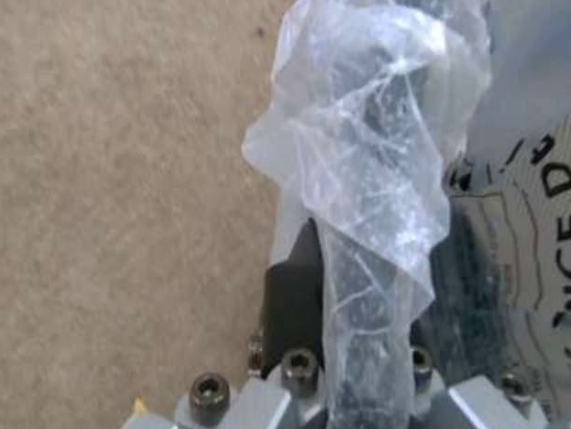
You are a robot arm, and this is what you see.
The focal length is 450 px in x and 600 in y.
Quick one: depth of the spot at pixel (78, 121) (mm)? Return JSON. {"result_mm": 355}
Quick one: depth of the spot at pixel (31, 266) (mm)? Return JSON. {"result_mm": 322}
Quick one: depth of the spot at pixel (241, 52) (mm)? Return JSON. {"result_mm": 395}
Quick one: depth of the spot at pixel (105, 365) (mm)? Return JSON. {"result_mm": 313}
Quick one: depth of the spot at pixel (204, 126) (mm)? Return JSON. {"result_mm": 372}
